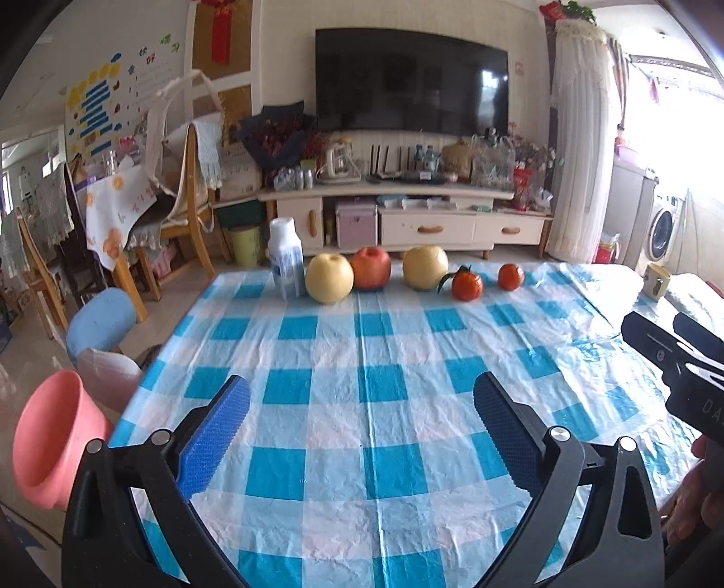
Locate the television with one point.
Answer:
(412, 81)

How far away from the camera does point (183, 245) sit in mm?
1672

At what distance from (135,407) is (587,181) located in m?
2.132

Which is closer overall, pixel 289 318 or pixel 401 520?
pixel 401 520

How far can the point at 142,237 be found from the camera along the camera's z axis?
42.36 inches

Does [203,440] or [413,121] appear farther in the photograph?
[413,121]

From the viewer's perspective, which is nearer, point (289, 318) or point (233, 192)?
point (289, 318)

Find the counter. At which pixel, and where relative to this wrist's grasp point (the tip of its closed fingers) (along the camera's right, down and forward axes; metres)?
(363, 362), offset (-0.001, 0.044, 0.216)

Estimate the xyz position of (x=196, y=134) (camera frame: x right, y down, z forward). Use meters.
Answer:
(-0.759, -0.745, 0.925)

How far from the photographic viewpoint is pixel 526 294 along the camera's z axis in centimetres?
47.1

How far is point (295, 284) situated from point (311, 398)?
0.219 meters

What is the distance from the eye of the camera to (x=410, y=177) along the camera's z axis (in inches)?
56.16

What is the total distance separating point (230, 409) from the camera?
0.091m

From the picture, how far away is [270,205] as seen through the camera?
1.374 metres

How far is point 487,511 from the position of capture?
0.175 meters

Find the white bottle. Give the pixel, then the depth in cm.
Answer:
(284,259), 42.5 cm

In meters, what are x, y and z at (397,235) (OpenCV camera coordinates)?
(0.183, -0.346, 1.479)

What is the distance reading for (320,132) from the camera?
1404 mm

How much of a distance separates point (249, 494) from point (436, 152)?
1.778 metres

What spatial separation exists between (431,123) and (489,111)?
418mm
